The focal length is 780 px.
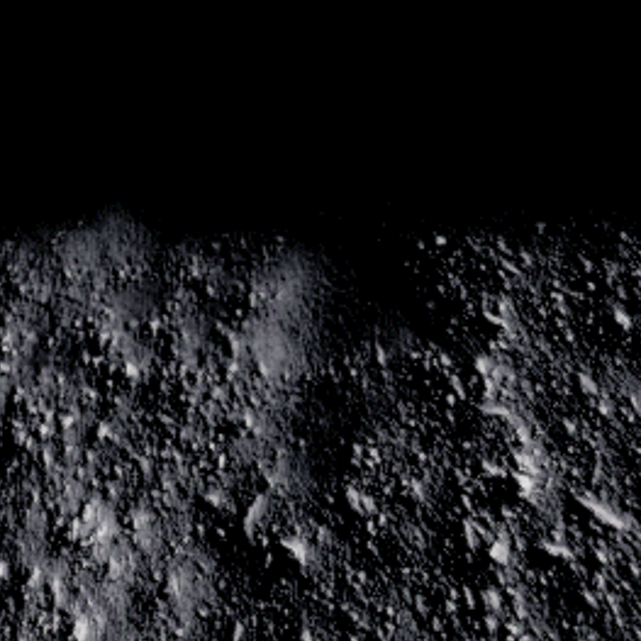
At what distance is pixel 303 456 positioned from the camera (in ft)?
13.0

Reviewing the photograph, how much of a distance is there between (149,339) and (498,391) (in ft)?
6.17

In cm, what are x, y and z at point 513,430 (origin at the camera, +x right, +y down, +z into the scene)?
(84, 45, 380)

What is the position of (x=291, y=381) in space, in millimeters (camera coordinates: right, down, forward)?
(-173, 278, 4154)

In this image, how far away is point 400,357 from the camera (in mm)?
4078

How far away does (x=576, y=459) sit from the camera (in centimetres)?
369

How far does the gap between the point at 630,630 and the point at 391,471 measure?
1067 mm

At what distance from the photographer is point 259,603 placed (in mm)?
3730

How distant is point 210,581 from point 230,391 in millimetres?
897

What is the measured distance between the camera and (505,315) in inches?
159

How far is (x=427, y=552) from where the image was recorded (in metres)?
3.67

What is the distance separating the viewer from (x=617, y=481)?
11.9ft

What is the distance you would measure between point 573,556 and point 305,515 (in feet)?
3.73

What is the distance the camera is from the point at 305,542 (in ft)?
12.5

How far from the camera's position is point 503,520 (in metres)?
3.65

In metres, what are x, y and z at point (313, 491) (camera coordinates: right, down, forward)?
(-0.06, 0.75, 3.89)
